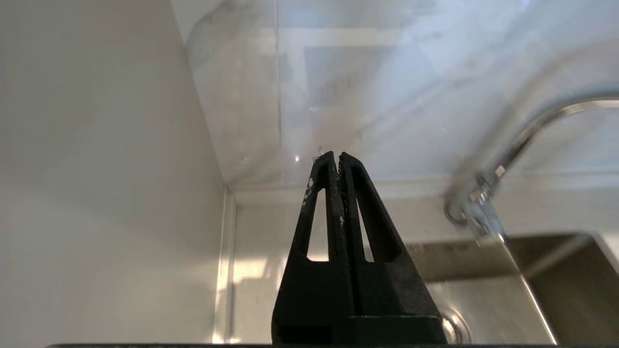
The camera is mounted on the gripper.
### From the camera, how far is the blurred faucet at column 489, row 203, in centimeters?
That's 51.5 centimeters.

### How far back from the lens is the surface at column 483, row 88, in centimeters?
I'd say 41.8 centimeters.

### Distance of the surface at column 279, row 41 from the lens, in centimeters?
It's 35.2 centimeters away.

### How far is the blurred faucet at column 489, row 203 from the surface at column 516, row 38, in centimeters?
Just about 25.8 centimeters.

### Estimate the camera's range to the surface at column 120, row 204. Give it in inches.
Somewhere near 9.0 inches.

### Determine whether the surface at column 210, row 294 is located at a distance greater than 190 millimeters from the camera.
yes

